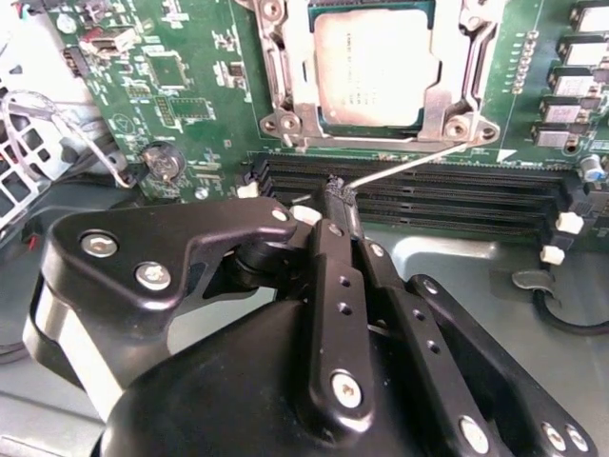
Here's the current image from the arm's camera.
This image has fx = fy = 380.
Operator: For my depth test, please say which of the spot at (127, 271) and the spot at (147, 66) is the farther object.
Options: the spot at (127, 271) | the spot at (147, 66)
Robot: the spot at (147, 66)
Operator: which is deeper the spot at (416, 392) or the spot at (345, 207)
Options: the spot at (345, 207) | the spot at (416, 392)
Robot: the spot at (345, 207)
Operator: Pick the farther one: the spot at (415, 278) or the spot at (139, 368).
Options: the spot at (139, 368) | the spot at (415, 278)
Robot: the spot at (415, 278)
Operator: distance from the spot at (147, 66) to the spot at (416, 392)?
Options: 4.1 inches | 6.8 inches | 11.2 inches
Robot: 6.8 inches
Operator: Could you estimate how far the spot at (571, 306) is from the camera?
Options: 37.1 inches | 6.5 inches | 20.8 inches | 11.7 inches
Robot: 6.5 inches
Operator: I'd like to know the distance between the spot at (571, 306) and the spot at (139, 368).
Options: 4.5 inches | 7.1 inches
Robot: 7.1 inches
